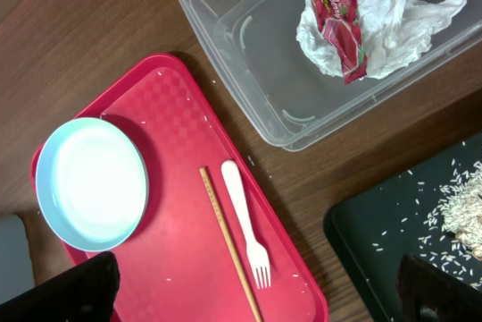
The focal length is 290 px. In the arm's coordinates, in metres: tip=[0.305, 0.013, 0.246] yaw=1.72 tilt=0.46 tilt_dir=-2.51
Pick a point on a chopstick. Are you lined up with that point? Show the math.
Chopstick: pixel (203, 169)
Spot straight below the gripper: (306, 184)
Offset right in the image ~ -0.130 m
Offset up in the image ~ 0.017 m
Image right, in the arm's axes = (cos(yaw), sin(yaw)) = (cos(1.72), sin(1.72)) = (-0.149, 0.989)
Image up, in the arm's axes = (-sin(yaw), cos(yaw)) = (-0.989, -0.149)
Move = offset right * image right + offset up * image up = -0.130 * (-0.149, 0.989) + 0.017 * (-0.989, -0.149) = (0.003, -0.131) m
New position = tip + move = (0.305, 0.013) + (0.003, -0.131) = (0.308, -0.118) m
Length of the move = sqrt(0.003**2 + (-0.131)**2) = 0.131 m
Lined up (within 0.02 m)? 0.131 >= 0.02, so no
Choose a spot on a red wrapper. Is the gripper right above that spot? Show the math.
Red wrapper: pixel (345, 23)
Spot straight below the gripper: (306, 184)
Offset right in the image ~ 0.041 m
Offset up in the image ~ 0.168 m
Image right, in the arm's axes = (cos(yaw), sin(yaw)) = (cos(1.72), sin(1.72)) = (-0.149, 0.989)
Image up, in the arm's axes = (-sin(yaw), cos(yaw)) = (-0.989, -0.149)
Move = offset right * image right + offset up * image up = 0.041 * (-0.149, 0.989) + 0.168 * (-0.989, -0.149) = (-0.172, 0.016) m
New position = tip + move = (0.305, 0.013) + (-0.172, 0.016) = (0.133, 0.029) m
Length of the move = sqrt((-0.172)**2 + 0.016**2) = 0.173 m
Lined up (within 0.02 m)? 0.173 >= 0.02, so no
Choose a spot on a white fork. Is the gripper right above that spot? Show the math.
White fork: pixel (256, 253)
Spot straight below the gripper: (306, 184)
Offset right in the image ~ -0.059 m
Offset up in the image ~ -0.086 m
Image right, in the arm's axes = (cos(yaw), sin(yaw)) = (cos(1.72), sin(1.72)) = (-0.149, 0.989)
Image up, in the arm's axes = (-sin(yaw), cos(yaw)) = (-0.989, -0.149)
Move = offset right * image right + offset up * image up = -0.059 * (-0.149, 0.989) + (-0.086) * (-0.989, -0.149) = (0.094, -0.046) m
New position = tip + move = (0.305, 0.013) + (0.094, -0.046) = (0.399, -0.033) m
Length of the move = sqrt(0.094**2 + (-0.046)**2) = 0.105 m
Lined up (within 0.02 m)? 0.105 >= 0.02, so no
